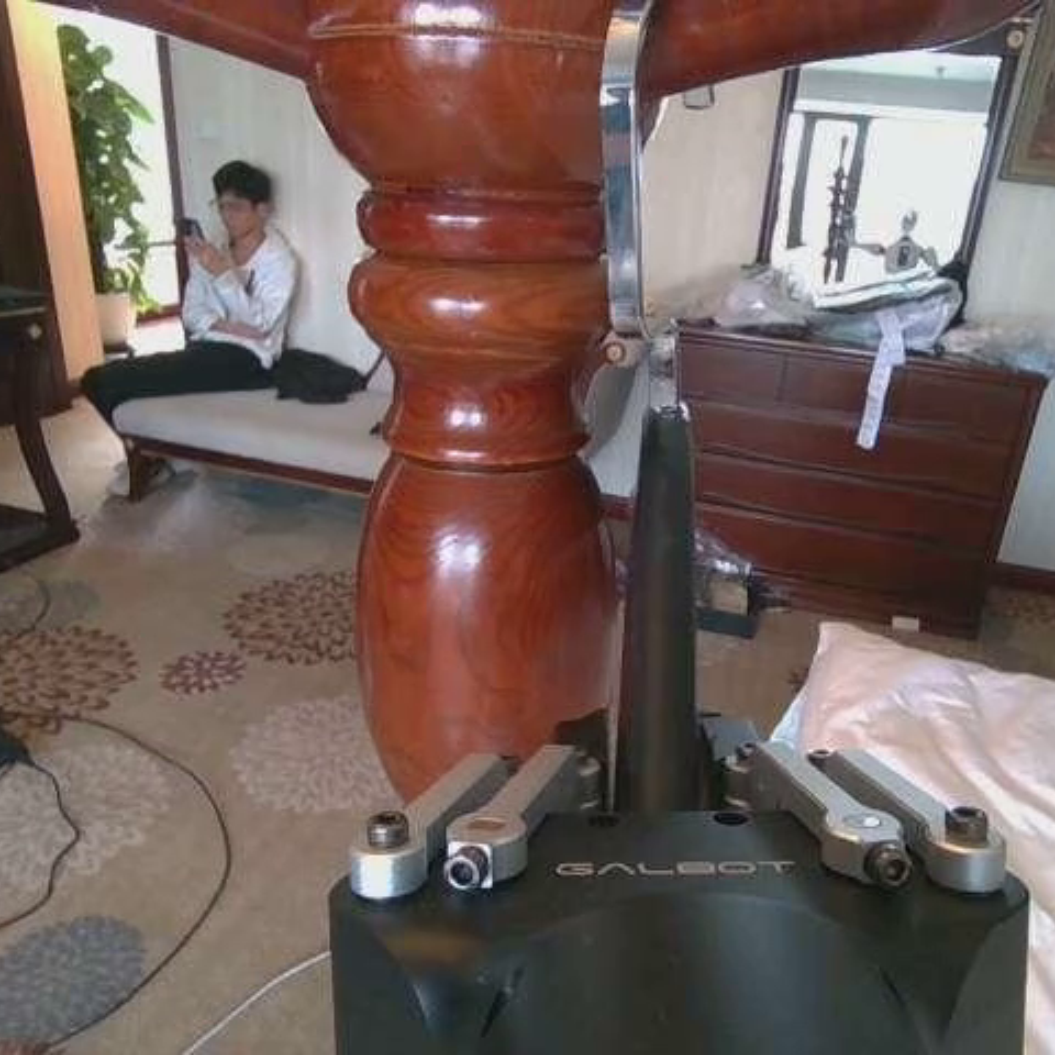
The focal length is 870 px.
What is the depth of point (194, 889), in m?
1.65
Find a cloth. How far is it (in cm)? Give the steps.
Position in the image: (249, 295)
Opposite edges: (190, 281), (289, 301)
Apparent size = sqrt((289 - 190)**2 + (301 - 281)**2) = 101 px
Physical size ~ 40.8 cm
Distance = focal length * physical size / apparent size = 870 * 40.8 / 101 = 351.4 cm
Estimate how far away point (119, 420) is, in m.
3.16
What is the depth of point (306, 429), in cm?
305.2
